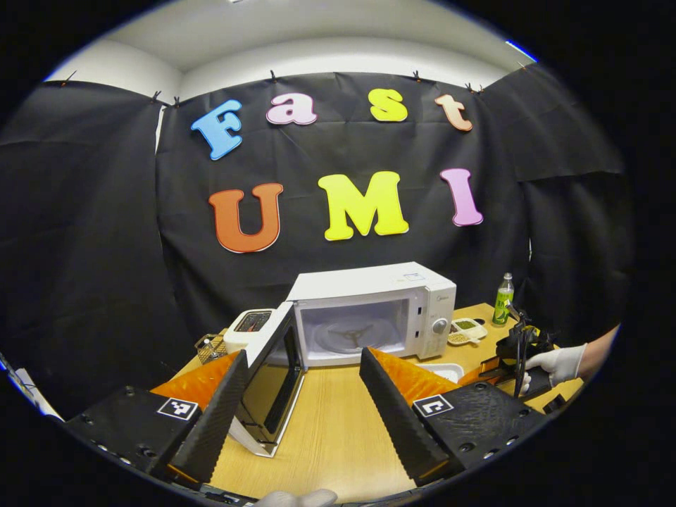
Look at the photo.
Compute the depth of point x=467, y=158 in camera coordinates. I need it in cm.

84.8 cm from the camera.

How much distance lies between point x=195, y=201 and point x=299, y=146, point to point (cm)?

The distance is about 50.6 cm.

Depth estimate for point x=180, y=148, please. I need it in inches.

It's 28.6 in away.

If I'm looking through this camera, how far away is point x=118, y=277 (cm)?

Maybe 52.5 cm.

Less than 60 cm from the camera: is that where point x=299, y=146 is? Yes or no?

no

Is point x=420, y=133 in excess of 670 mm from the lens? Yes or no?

yes

